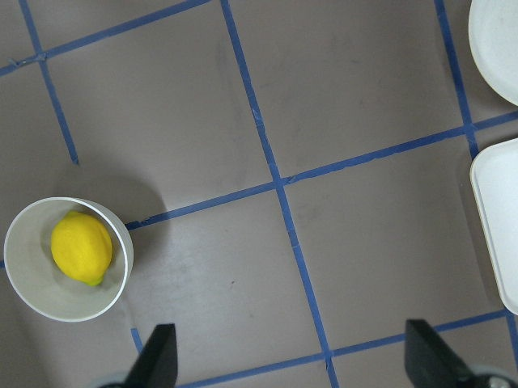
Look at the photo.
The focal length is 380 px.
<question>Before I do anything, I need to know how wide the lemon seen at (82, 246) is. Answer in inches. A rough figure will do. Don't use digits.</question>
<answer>Three inches</answer>
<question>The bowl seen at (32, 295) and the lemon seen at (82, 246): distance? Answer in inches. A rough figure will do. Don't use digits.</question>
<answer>Four inches</answer>
